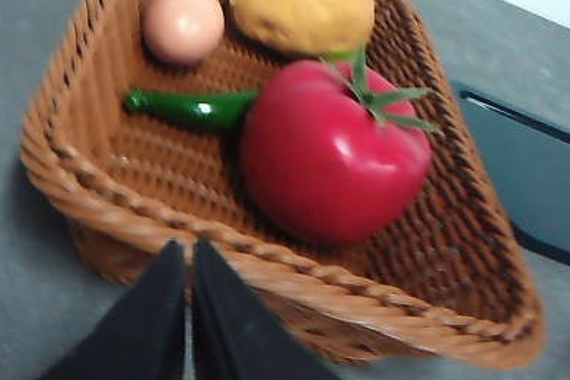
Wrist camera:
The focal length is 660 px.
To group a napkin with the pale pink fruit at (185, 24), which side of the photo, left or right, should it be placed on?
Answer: left
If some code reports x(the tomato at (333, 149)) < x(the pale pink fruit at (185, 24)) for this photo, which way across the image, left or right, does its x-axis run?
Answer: left
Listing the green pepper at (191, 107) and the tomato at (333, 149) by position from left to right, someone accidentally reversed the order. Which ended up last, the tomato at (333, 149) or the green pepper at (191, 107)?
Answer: the green pepper
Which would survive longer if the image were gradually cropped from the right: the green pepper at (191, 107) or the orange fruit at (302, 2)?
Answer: the green pepper
